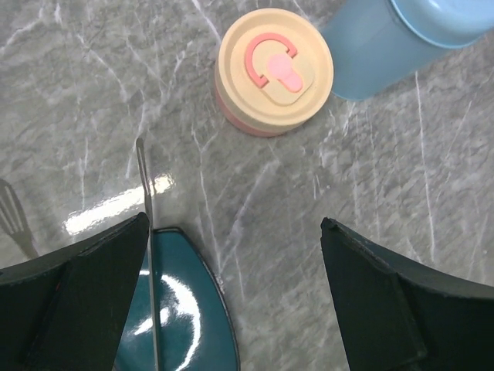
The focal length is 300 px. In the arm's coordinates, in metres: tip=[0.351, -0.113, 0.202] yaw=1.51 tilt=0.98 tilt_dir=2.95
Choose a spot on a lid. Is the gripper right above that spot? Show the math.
Lid: pixel (448, 23)
Going straight down, the gripper lands at: (206, 218)
Gap right in the picture ≈ 0.161 m
Gap up in the picture ≈ 0.145 m
Picture right, in the arm's axes = (cos(yaw), sin(yaw)) = (cos(1.51), sin(1.51)) = (0.061, 0.998)
Picture up, in the arm's axes = (-sin(yaw), cos(yaw)) = (-0.998, 0.061)
Move = gap right · picture right + gap up · picture up = 0.161 · (0.061, 0.998) + 0.145 · (-0.998, 0.061) = (-0.135, 0.170) m
Goal = tip + move = (0.351, -0.113) + (-0.135, 0.170) = (0.216, 0.057) m
Length of the move = √((-0.135)² + 0.170²) = 0.217 m
Lined up (within 0.02 m)? 0.217 ≥ 0.02, so no
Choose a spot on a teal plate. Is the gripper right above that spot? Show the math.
Teal plate: pixel (197, 340)
Going straight down, the gripper lands at: (206, 218)
Gap right in the picture ≈ -0.006 m
Gap up in the picture ≈ -0.126 m
Picture right, in the arm's axes = (cos(yaw), sin(yaw)) = (cos(1.51), sin(1.51)) = (0.061, 0.998)
Picture up, in the arm's axes = (-sin(yaw), cos(yaw)) = (-0.998, 0.061)
Move = gap right · picture right + gap up · picture up = -0.006 · (0.061, 0.998) + (-0.126) · (-0.998, 0.061) = (0.125, -0.014) m
Goal = tip + move = (0.351, -0.113) + (0.125, -0.014) = (0.476, -0.127) m
Length of the move = √(0.125² + (-0.014)²) = 0.126 m
Lined up (within 0.02 m)? 0.126 ≥ 0.02, so no
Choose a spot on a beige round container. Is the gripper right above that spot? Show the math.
Beige round container: pixel (273, 71)
Going straight down, the gripper lands at: (206, 218)
Gap right in the picture ≈ 0.055 m
Gap up in the picture ≈ 0.141 m
Picture right, in the arm's axes = (cos(yaw), sin(yaw)) = (cos(1.51), sin(1.51)) = (0.061, 0.998)
Picture up, in the arm's axes = (-sin(yaw), cos(yaw)) = (-0.998, 0.061)
Move = gap right · picture right + gap up · picture up = 0.055 · (0.061, 0.998) + 0.141 · (-0.998, 0.061) = (-0.137, 0.063) m
Goal = tip + move = (0.351, -0.113) + (-0.137, 0.063) = (0.214, -0.050) m
Length of the move = √((-0.137)² + 0.063²) = 0.151 m
Lined up (within 0.02 m)? 0.151 ≥ 0.02, so no
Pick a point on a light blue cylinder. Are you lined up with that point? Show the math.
Light blue cylinder: pixel (381, 40)
Going straight down, the gripper lands at: (206, 218)
Gap right in the picture ≈ 0.140 m
Gap up in the picture ≈ 0.157 m
Picture right, in the arm's axes = (cos(yaw), sin(yaw)) = (cos(1.51), sin(1.51)) = (0.061, 0.998)
Picture up, in the arm's axes = (-sin(yaw), cos(yaw)) = (-0.998, 0.061)
Move = gap right · picture right + gap up · picture up = 0.140 · (0.061, 0.998) + 0.157 · (-0.998, 0.061) = (-0.148, 0.149) m
Goal = tip + move = (0.351, -0.113) + (-0.148, 0.149) = (0.203, 0.036) m
Length of the move = √((-0.148)² + 0.149²) = 0.210 m
Lined up (within 0.02 m)? 0.210 ≥ 0.02, so no
